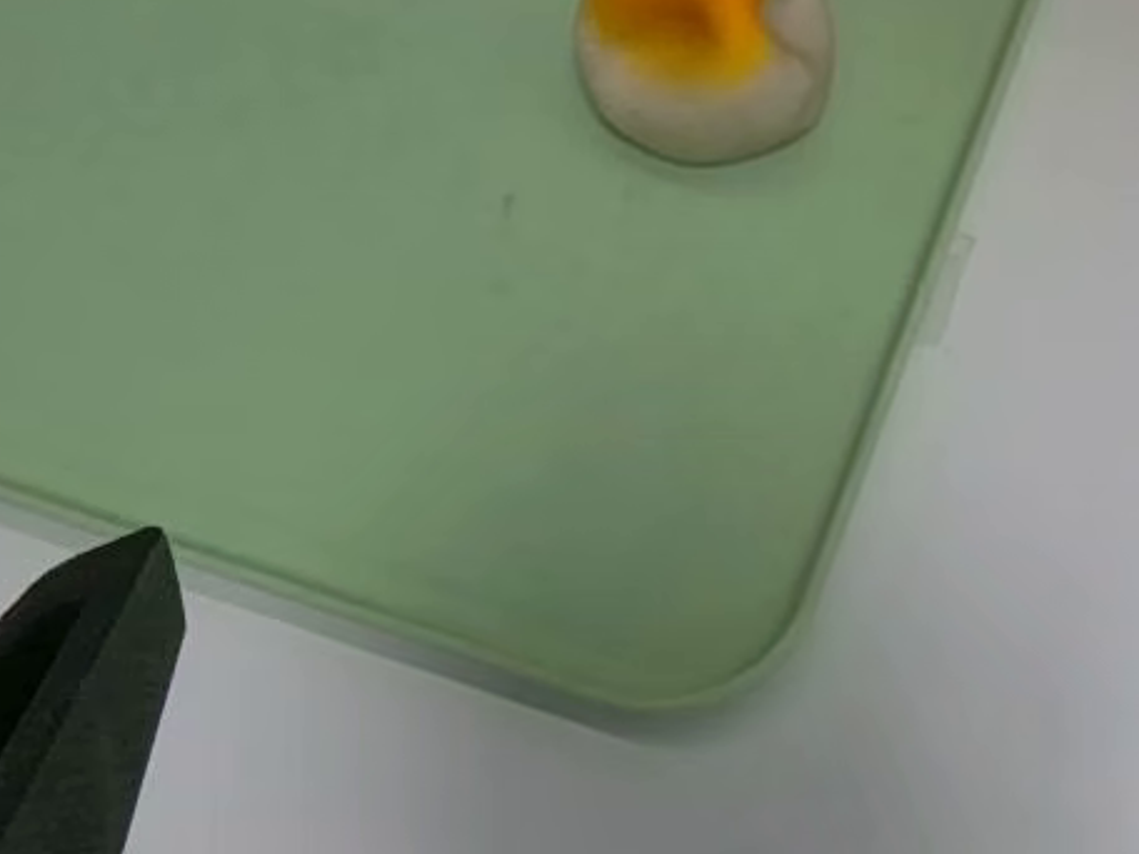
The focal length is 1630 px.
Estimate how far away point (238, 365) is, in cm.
39.5
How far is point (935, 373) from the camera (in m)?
0.37
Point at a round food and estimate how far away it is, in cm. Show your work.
Pixel: (700, 23)
Opposite edges: (581, 67), (831, 18)
Size in the image = √((831 − 581)² + (67 − 18)²) = 255 px
Real size ≈ 5.9 cm
Distance = focal length × real size / size in the image = 1630 × 5.9 / 255 = 37.7 cm
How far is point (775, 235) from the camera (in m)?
0.39
